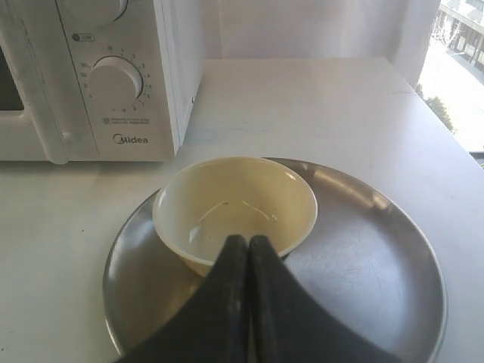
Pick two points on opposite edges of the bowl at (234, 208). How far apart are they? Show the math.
True size ~ 12.7 cm
Edge pixels: (156, 231), (312, 191)
Apparent size = sqrt((312 - 156)**2 + (231 - 191)**2) = 161 px
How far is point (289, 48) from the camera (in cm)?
73.9
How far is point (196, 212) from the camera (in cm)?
33.2
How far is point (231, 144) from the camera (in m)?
0.469
